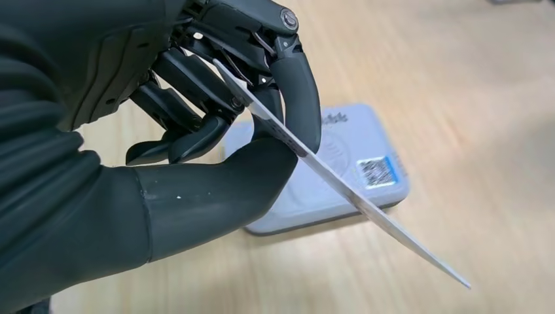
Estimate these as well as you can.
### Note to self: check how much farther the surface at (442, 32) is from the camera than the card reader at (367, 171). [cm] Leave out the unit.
12.5

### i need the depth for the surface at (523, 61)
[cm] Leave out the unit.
29.6

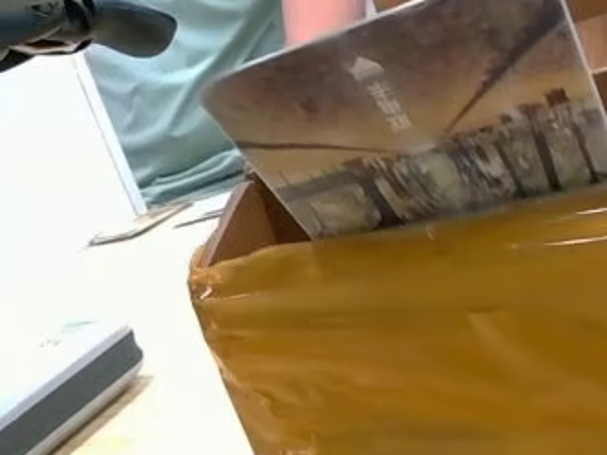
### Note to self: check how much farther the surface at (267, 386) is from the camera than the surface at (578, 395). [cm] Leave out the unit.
2.7

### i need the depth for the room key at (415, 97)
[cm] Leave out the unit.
11.2

